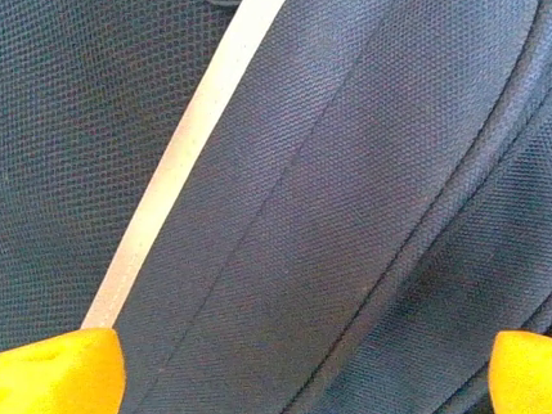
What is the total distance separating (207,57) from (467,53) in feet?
0.20

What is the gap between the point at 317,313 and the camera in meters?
0.12

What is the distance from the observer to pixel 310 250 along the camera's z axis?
11.7 cm

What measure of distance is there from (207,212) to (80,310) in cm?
6.0

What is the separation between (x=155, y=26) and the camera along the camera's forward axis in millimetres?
128

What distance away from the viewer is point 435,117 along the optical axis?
9.8cm

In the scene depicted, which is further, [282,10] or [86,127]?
[86,127]

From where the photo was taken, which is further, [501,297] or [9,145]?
[9,145]

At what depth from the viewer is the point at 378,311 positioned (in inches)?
4.52

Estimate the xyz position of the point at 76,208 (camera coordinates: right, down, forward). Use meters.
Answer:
(-0.058, 0.000, 0.150)

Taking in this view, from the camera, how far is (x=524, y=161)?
104 millimetres

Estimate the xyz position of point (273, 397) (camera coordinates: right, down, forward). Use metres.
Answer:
(0.000, 0.048, 0.131)

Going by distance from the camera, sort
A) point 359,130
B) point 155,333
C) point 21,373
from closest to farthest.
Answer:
point 21,373 < point 359,130 < point 155,333

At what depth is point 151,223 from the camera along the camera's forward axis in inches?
5.37

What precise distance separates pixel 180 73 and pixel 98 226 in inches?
2.03

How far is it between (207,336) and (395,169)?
6.6 cm

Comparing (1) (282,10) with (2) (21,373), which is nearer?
(2) (21,373)

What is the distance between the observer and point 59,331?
16.5 cm

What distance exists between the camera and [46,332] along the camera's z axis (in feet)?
0.55

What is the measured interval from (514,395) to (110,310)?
109mm

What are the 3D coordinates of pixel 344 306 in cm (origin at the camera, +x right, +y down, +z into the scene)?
(1.6, 2.3, 11.7)

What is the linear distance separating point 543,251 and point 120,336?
0.371 ft

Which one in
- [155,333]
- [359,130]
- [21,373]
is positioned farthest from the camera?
[155,333]
